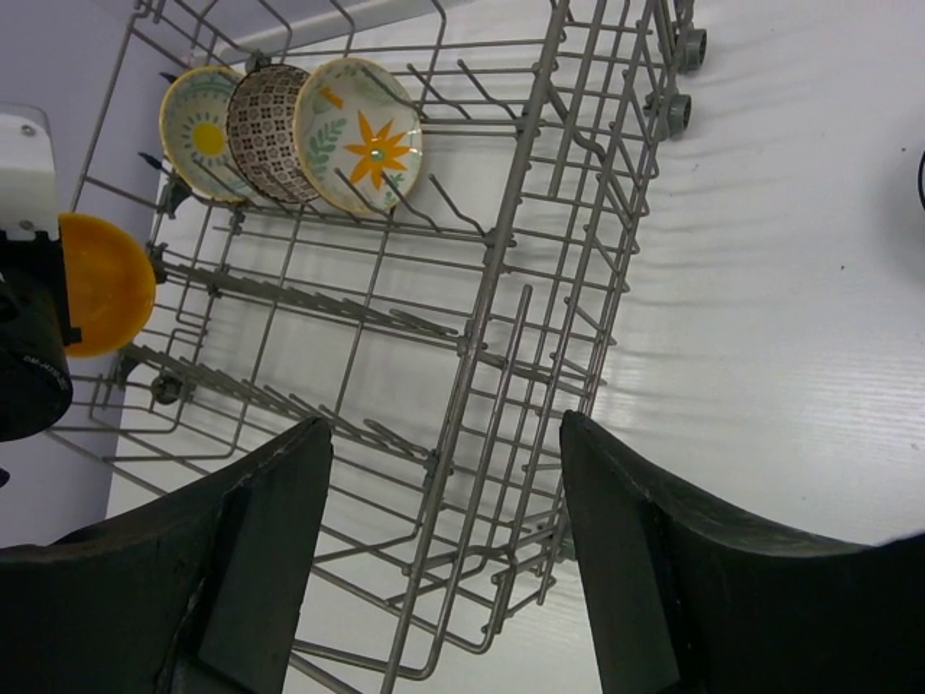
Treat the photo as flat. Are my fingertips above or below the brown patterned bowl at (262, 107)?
In the photo, the fingertips are below the brown patterned bowl at (262, 107).
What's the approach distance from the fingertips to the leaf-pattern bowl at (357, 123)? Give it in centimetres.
Around 39.3 cm forward.
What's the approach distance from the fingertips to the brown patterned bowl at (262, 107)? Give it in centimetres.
Around 36.7 cm forward.
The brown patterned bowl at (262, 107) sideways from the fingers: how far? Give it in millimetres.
158 mm left or so.
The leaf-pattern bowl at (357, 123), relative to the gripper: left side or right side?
Left, as far as I can tell.
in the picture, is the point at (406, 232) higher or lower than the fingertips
In the picture, the point at (406, 232) appears higher than the fingertips.
